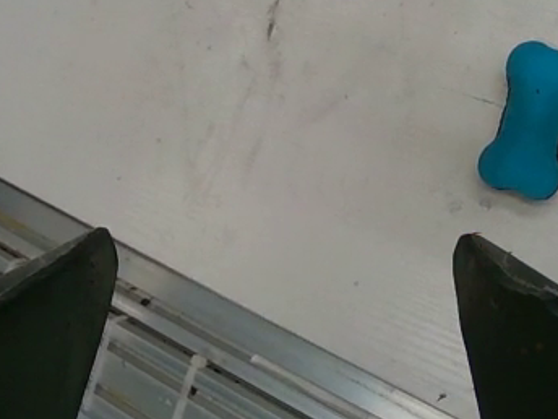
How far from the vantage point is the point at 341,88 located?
0.356 m

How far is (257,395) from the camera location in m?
0.378

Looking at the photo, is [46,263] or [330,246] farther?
[330,246]

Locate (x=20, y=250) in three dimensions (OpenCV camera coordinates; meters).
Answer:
(-0.182, 0.029, 0.459)

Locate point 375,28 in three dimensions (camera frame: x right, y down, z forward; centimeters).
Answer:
(5.4, -10.1, 34.8)

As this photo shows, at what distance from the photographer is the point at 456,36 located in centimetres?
32.9

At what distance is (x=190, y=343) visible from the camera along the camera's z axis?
1.305 ft

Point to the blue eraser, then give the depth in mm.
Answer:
(536, 119), 292 mm

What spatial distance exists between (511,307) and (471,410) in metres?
0.239

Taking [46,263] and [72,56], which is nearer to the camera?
[46,263]

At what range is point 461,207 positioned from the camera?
32.7 centimetres

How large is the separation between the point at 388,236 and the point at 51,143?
0.246 metres

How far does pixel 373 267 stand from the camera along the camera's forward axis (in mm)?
346

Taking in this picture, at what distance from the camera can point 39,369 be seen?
0.113 m

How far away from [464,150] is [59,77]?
0.281 meters

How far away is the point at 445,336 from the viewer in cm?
32.9

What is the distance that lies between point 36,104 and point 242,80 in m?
0.163

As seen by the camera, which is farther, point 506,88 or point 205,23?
point 205,23
